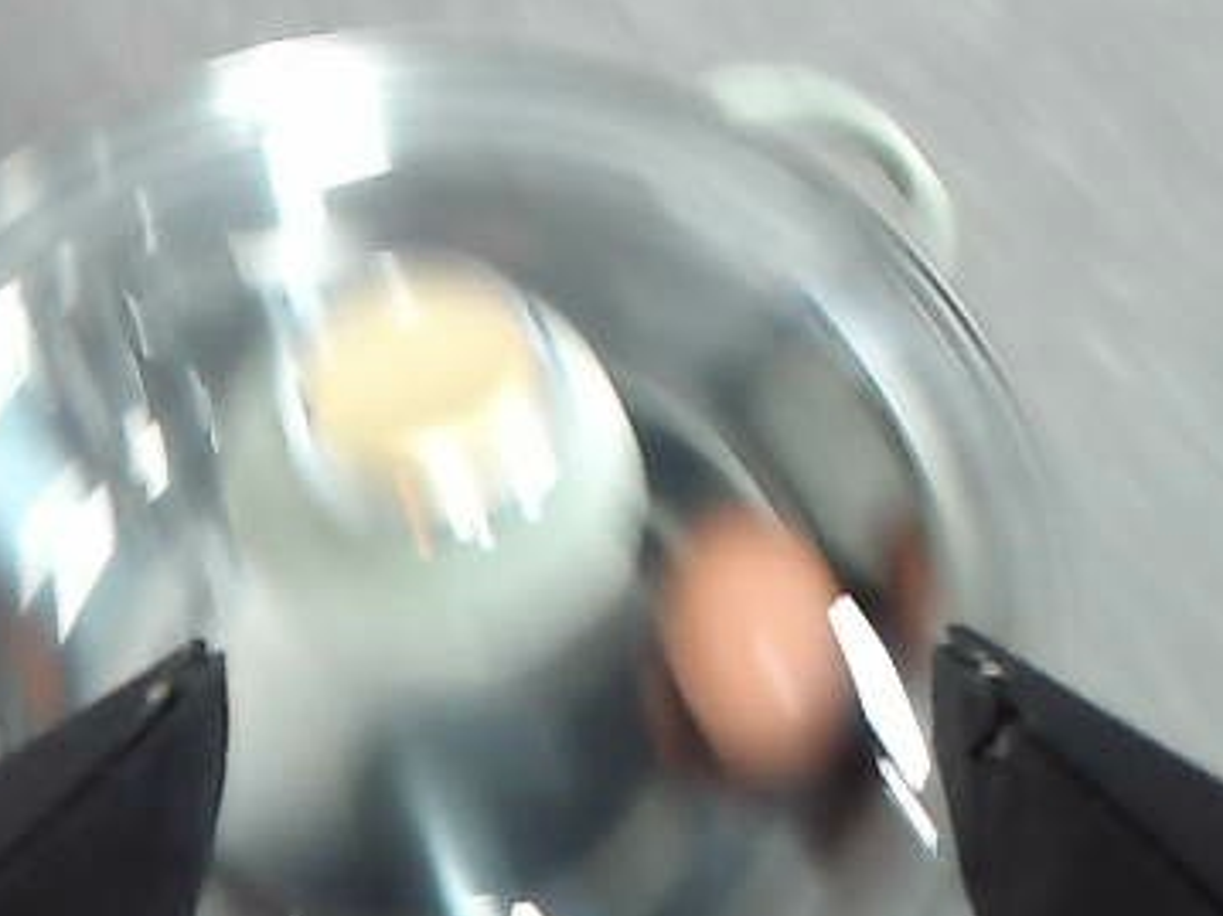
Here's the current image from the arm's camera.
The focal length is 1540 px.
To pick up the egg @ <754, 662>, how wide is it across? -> 3.8cm.
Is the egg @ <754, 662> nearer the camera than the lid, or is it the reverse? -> The lid.
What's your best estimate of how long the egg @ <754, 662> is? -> 6.3cm.
